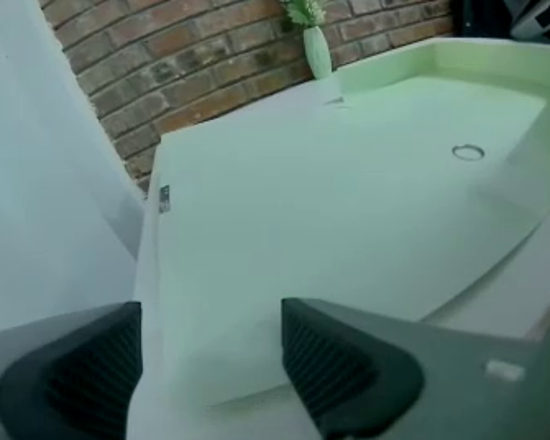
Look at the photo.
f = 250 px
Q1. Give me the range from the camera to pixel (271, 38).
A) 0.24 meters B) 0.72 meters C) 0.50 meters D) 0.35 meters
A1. C) 0.50 meters

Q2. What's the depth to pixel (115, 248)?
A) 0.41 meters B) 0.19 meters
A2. A) 0.41 meters

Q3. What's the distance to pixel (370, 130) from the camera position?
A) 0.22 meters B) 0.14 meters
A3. A) 0.22 meters

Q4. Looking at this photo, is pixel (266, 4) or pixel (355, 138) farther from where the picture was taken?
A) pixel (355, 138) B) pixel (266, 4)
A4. B) pixel (266, 4)

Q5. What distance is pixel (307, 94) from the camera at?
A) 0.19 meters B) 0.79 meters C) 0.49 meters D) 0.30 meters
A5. C) 0.49 meters

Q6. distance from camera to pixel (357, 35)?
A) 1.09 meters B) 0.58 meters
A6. B) 0.58 meters

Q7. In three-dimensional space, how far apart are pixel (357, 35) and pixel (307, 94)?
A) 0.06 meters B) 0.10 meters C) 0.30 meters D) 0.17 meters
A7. C) 0.30 meters

